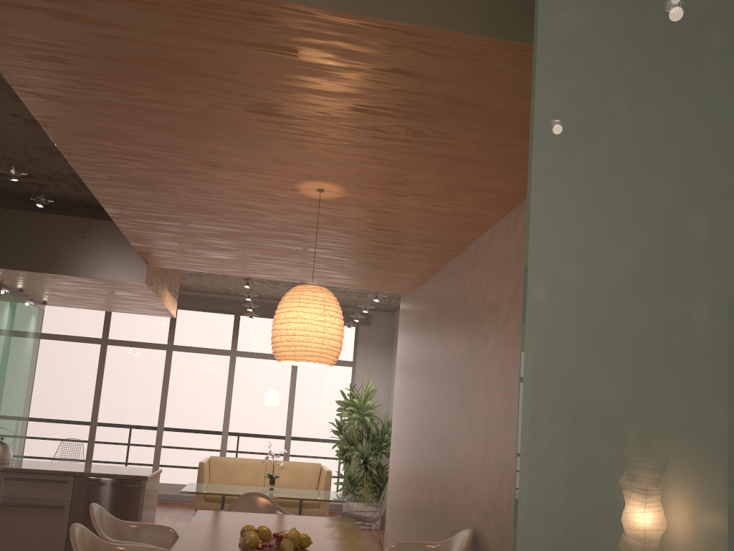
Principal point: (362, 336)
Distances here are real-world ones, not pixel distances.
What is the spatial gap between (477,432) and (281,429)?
676 cm

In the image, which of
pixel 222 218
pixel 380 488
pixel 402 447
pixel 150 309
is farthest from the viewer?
pixel 380 488

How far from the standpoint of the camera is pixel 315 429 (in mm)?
10501

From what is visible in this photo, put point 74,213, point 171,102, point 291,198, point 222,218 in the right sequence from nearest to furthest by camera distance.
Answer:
point 171,102
point 291,198
point 222,218
point 74,213

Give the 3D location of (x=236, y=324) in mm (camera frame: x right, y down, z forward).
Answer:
(-2084, -205, 10504)

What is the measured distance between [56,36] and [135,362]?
8354 millimetres

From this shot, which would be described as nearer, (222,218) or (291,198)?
(291,198)

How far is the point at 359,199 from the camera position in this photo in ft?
12.6

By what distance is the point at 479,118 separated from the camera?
8.97 feet

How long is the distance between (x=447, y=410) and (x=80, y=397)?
24.0 feet

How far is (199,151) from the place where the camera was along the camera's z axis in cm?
331

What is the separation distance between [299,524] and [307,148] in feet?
7.29

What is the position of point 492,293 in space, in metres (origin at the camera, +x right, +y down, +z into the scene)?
(0.83, -0.27, 4.01)

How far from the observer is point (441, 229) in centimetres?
428

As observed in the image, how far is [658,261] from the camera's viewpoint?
986 mm

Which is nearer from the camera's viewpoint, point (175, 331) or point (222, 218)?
point (222, 218)

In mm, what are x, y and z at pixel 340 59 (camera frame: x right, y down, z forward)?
(-80, -1038, 2372)

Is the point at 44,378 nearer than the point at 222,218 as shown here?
No

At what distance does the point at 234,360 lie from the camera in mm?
10431

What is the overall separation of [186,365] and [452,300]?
6521 millimetres

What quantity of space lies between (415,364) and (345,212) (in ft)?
7.26

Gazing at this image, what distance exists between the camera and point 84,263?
599 centimetres

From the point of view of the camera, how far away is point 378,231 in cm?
443
